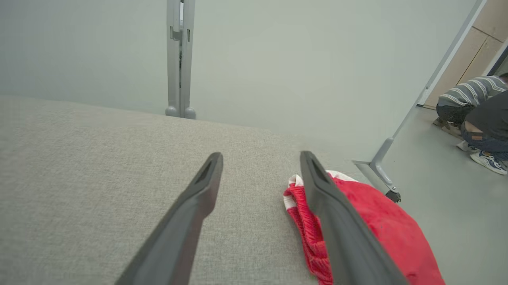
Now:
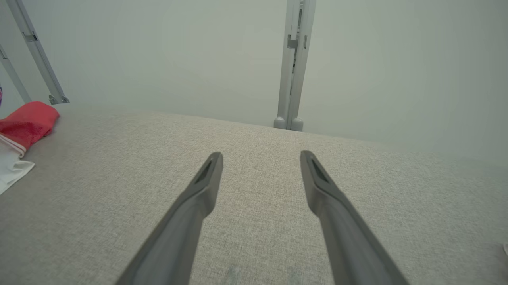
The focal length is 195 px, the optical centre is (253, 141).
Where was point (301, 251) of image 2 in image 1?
[124, 202]
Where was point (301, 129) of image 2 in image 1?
[195, 117]
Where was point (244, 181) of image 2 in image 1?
[88, 156]
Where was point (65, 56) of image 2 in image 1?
out of view
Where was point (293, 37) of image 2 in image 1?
[175, 29]
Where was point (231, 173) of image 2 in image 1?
[76, 150]
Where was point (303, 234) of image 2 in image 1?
[131, 190]
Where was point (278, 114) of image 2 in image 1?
[170, 104]
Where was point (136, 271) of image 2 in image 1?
on the gripper
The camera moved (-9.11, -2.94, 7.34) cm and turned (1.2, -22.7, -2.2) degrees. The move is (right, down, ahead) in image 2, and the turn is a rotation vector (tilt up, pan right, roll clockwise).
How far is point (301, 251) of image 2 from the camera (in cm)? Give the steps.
Same point in image 1: (124, 202)
Lens distortion: small
Corrected for the turn = (124, 202) rotated by (-1.2, 22.7, 2.2) degrees = (214, 194)
Parallax in x = 214 - 301 = -87 px
Pixels from centre = 214 - 253 = -39 px
Depth = (focal length · move right - pixels from centre · move ahead) / parallax = (195 · (-9.11) - (-39) · 7.34) / (-87) = (-1776.45 - (-286.26)) / (-87) = -1490.19 / (-87) = 17.1 cm
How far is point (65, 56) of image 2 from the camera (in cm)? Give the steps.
Same point in image 1: out of view, so can't triangulate
Depth by eye ≈ 74.4 cm
